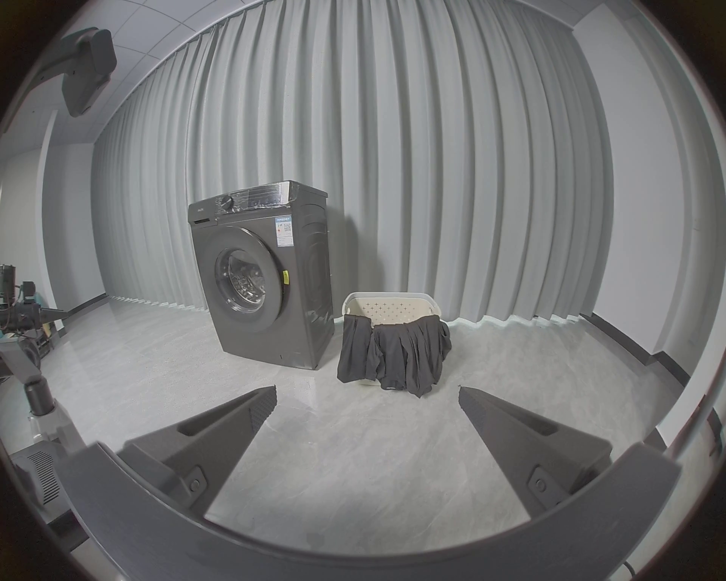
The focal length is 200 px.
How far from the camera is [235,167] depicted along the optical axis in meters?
1.15

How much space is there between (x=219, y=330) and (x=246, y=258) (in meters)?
0.47

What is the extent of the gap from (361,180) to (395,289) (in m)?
0.70

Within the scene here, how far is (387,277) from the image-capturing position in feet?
4.22

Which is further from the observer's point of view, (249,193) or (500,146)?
(500,146)

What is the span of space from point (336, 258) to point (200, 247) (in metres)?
0.78

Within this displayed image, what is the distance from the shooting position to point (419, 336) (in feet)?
2.23

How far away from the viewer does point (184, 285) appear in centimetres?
150.4

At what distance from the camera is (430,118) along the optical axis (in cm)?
87.7

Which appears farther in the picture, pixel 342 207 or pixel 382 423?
pixel 342 207

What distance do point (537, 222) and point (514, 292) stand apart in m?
0.52

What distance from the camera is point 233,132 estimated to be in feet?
3.42

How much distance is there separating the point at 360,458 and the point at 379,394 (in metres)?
0.29

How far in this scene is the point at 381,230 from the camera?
122.3cm

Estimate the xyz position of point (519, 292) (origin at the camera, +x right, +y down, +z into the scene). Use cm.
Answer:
(116.1, 2.0, 122.6)

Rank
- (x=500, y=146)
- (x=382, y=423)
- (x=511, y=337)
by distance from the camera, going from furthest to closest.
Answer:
1. (x=511, y=337)
2. (x=500, y=146)
3. (x=382, y=423)

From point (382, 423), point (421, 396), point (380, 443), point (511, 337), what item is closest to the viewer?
point (380, 443)

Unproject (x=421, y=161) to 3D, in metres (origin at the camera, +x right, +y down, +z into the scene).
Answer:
(0.340, -0.761, 1.009)

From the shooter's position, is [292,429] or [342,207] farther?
[342,207]

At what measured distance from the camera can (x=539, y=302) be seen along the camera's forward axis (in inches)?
47.41

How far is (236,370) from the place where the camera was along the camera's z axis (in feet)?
2.90

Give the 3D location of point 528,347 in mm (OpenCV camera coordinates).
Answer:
(1025, 358, 975)

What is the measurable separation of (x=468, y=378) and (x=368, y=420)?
0.52 meters
